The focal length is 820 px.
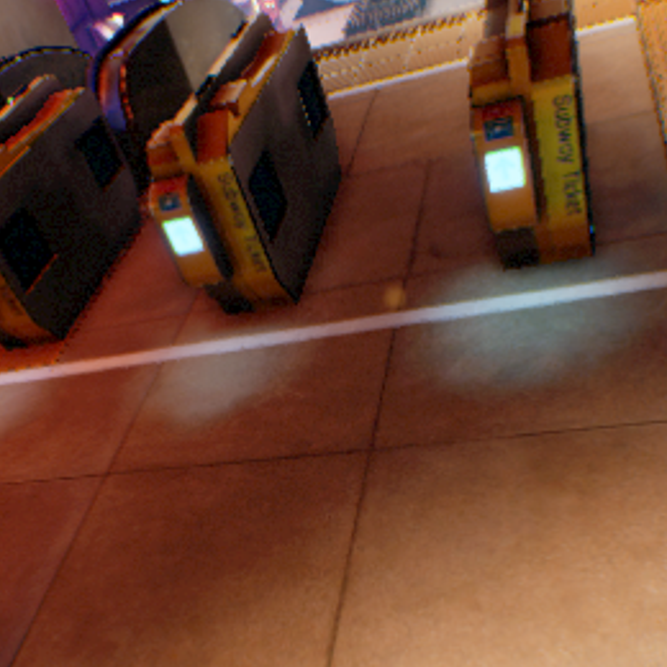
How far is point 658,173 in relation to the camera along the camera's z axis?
5134mm

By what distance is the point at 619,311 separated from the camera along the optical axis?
4.17 metres

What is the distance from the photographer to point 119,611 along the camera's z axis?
348 cm

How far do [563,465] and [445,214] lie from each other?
2476 mm

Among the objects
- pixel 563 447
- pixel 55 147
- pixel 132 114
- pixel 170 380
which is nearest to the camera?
pixel 563 447

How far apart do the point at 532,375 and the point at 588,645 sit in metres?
1.52

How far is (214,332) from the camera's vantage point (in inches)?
205

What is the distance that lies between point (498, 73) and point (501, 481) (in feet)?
6.26

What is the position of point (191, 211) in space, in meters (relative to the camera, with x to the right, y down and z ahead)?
(-0.77, -0.62, 4.55)

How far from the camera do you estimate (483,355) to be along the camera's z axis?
4.21m

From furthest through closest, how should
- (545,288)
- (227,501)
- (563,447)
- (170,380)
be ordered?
(170,380) > (545,288) > (227,501) > (563,447)

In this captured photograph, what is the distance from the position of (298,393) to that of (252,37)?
2.55 m

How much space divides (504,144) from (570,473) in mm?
1594

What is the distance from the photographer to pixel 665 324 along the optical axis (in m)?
3.99

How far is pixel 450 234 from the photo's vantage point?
208 inches

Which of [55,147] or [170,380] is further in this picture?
[55,147]

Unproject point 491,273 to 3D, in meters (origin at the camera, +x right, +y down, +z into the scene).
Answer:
(0.89, -0.31, 4.80)

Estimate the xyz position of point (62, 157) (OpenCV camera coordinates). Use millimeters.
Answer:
(-1928, -1197, 6070)

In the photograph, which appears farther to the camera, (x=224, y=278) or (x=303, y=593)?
(x=224, y=278)

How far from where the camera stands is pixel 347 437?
4.00 m

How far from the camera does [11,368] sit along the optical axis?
18.5 ft

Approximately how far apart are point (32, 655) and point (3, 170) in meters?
3.26

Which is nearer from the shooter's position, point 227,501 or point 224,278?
point 227,501
